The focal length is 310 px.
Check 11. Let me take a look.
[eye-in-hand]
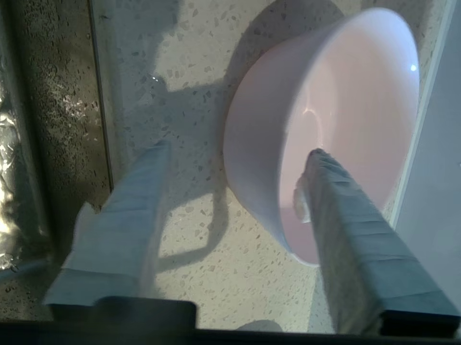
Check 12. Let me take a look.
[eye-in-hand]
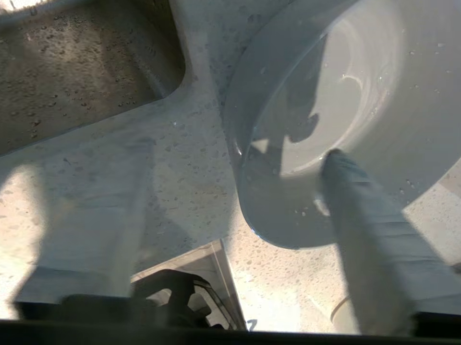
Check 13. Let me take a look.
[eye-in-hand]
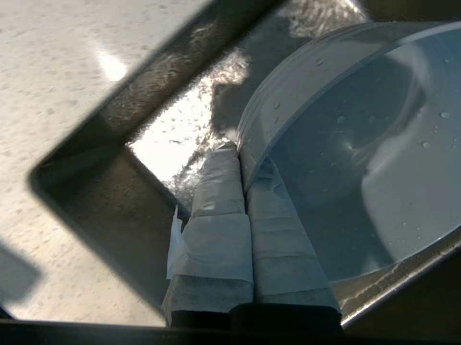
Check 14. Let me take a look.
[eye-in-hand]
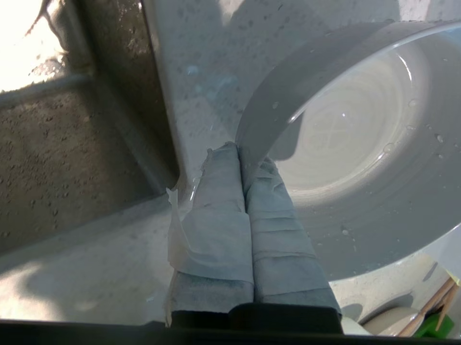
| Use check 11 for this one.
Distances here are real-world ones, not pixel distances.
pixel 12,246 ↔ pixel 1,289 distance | 4.5 centimeters. |
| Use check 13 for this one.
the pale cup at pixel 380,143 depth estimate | 19.8 centimeters. |
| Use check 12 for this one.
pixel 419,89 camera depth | 16.9 centimeters. |
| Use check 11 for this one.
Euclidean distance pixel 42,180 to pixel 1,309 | 13.4 centimeters. |
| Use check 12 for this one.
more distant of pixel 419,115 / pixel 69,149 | Pixel 419,115. |
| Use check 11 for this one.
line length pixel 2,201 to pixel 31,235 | 4.5 centimeters. |
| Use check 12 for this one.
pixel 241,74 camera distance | 13.2 centimeters. |
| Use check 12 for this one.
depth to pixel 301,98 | 16.6 centimeters. |
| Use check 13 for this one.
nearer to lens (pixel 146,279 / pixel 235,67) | Pixel 146,279. |
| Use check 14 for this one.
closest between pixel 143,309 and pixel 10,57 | Pixel 143,309. |
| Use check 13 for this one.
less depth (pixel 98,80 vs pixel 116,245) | Pixel 98,80. |
